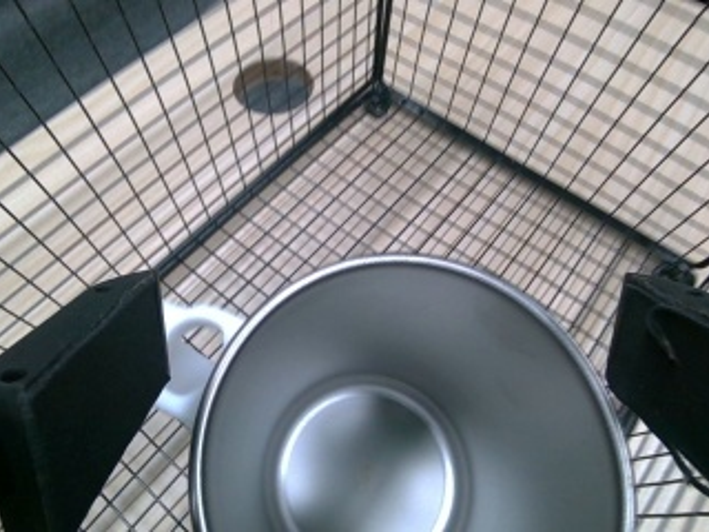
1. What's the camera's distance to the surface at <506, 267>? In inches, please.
about 9.4 in
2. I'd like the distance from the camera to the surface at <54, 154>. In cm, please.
about 26.9 cm
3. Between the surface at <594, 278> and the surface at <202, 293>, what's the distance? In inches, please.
about 7.5 in
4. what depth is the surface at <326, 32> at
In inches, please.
about 12.8 in
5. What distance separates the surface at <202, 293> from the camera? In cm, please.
about 22.9 cm
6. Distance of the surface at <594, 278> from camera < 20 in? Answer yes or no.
yes
